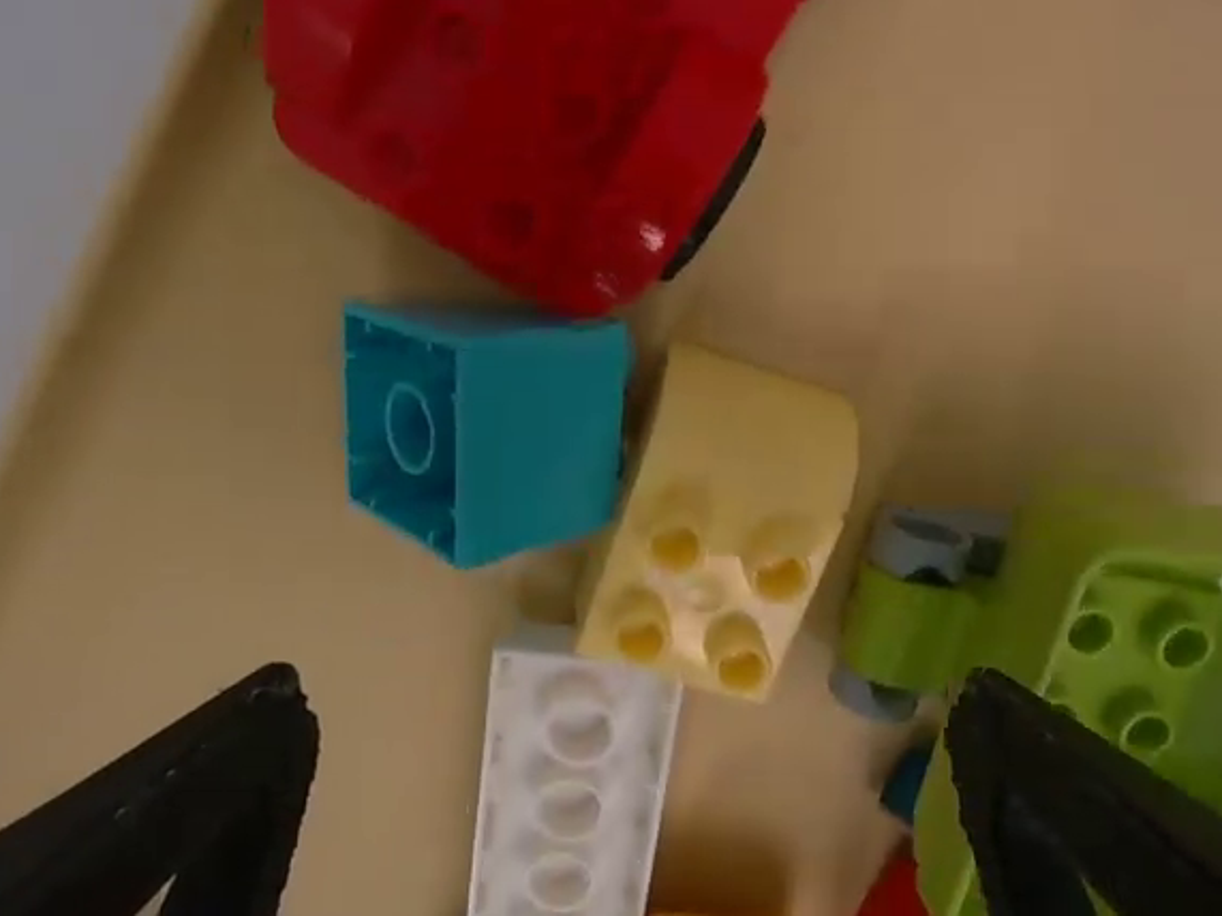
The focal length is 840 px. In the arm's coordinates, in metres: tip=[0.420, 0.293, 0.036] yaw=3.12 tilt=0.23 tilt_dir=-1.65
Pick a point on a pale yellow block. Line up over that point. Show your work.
Pale yellow block: at (718, 518)
Where the gripper would land: (624, 586)
Offset right in the picture ≈ 0.014 m
Offset up in the picture ≈ 0.011 m
Picture right, in the arm's axes = (cos(yaw), sin(yaw)) = (cos(3.12), sin(3.12)) = (-1.000, 0.022)
Picture up, in the arm's axes = (-sin(yaw), cos(yaw)) = (-0.022, -1.000)
Move = offset right × picture right + offset up × picture up = 0.014 × (-1.000, 0.022) + 0.011 × (-0.022, -1.000) = (-0.014, -0.011) m
Target = tip + move = (0.420, 0.293) + (-0.014, -0.011) = (0.406, 0.282) m
Distance to move = √((-0.014)² + (-0.011)²) = 0.018 m
Lined up already (within 0.02 m)? 0.018 < 0.02, so yes
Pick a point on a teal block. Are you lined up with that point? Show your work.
Teal block: at (489, 431)
Where the gripper would land: (624, 586)
Offset right in the picture ≈ -0.018 m
Offset up in the picture ≈ 0.028 m
Picture right, in the arm's axes = (cos(yaw), sin(yaw)) = (cos(3.12), sin(3.12)) = (-1.000, 0.022)
Picture up, in the arm's axes = (-sin(yaw), cos(yaw)) = (-0.022, -1.000)
Move = offset right × picture right + offset up × picture up = -0.018 × (-1.000, 0.022) + 0.028 × (-0.022, -1.000) = (0.017, -0.028) m
Target = tip + move = (0.420, 0.293) + (0.017, -0.028) = (0.437, 0.265) m
Distance to move = √(0.017² + (-0.028)²) = 0.033 m
Lined up (within 0.02 m)? 0.033 ≥ 0.02, so no
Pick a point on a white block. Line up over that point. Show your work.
White block: at (574, 775)
Where the gripper would land: (624, 586)
Offset right in the picture ≈ -0.009 m
Offset up in the picture ≈ -0.042 m
Picture right, in the arm's axes = (cos(yaw), sin(yaw)) = (cos(3.12), sin(3.12)) = (-1.000, 0.022)
Picture up, in the arm's axes = (-sin(yaw), cos(yaw)) = (-0.022, -1.000)
Move = offset right × picture right + offset up × picture up = -0.009 × (-1.000, 0.022) + (-0.042) × (-0.022, -1.000) = (0.010, 0.042) m
Target = tip + move = (0.420, 0.293) + (0.010, 0.042) = (0.430, 0.335) m
Distance to move = √(0.010² + 0.042²) = 0.043 m
Lined up already (within 0.02 m)? 0.043 ≥ 0.02, so no
